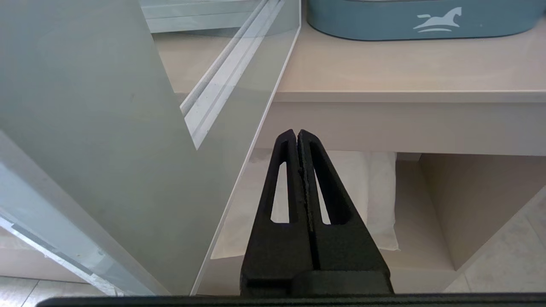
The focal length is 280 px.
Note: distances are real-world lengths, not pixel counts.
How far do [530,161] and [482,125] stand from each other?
0.610ft

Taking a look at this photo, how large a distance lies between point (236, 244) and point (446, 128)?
0.526 m

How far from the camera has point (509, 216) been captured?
0.471 metres

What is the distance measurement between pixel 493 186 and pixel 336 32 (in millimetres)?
413

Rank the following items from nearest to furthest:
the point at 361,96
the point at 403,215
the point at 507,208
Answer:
the point at 361,96 → the point at 507,208 → the point at 403,215

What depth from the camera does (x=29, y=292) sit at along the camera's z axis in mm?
1065

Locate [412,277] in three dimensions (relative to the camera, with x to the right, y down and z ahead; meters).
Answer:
(0.345, 0.309, 0.681)

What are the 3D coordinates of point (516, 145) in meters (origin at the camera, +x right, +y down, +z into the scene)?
(0.309, -0.010, 0.349)

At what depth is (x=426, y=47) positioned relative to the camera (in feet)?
1.197

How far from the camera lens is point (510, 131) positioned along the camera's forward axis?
1.091 ft

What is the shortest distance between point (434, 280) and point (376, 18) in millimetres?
647

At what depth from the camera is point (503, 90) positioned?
29.1cm

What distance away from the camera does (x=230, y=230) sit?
2.232ft

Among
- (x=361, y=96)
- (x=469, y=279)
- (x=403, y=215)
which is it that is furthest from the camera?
(x=469, y=279)

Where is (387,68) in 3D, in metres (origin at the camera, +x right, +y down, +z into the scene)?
(0.139, -0.104, 0.337)

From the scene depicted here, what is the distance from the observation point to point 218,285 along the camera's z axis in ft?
2.772

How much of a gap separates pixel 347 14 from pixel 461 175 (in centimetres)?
46.7

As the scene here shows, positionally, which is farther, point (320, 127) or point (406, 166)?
point (406, 166)

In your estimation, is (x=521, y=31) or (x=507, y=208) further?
(x=507, y=208)

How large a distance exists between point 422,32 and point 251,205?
46.2cm

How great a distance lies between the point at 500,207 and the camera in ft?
1.614

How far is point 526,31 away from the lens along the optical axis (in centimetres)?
37.7

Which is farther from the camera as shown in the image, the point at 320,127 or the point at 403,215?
the point at 403,215
